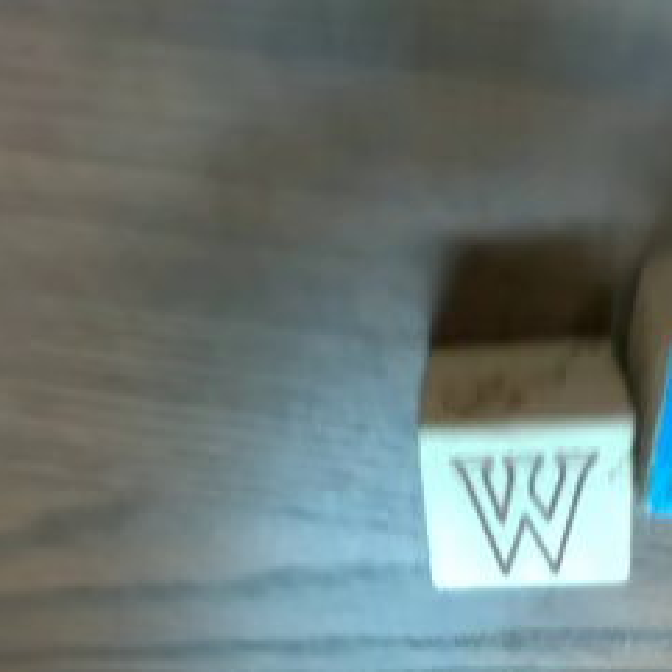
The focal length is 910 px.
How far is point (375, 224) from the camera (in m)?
0.144
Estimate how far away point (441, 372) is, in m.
0.143
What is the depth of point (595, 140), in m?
0.135
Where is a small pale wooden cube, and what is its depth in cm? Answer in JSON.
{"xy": [528, 419], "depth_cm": 12.7}
